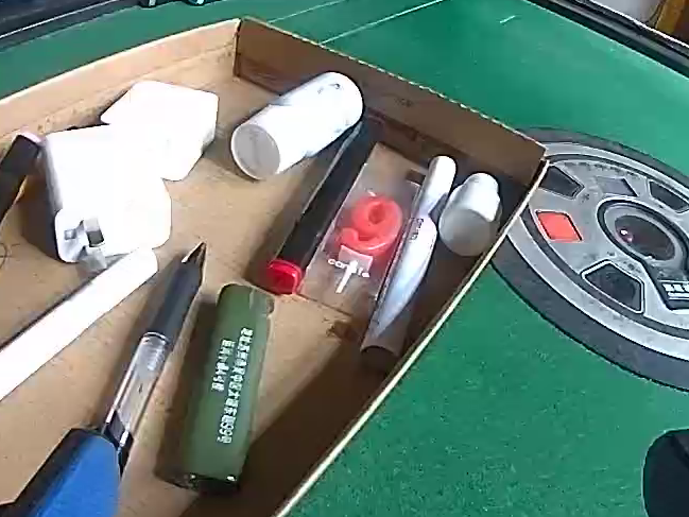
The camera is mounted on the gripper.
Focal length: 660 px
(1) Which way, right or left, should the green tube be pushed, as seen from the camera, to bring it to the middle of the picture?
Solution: right
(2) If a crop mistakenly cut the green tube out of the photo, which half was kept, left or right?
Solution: right
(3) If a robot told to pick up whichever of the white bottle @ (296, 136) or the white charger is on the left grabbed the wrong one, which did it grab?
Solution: the white bottle
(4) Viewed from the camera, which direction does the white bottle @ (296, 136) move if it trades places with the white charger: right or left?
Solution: left
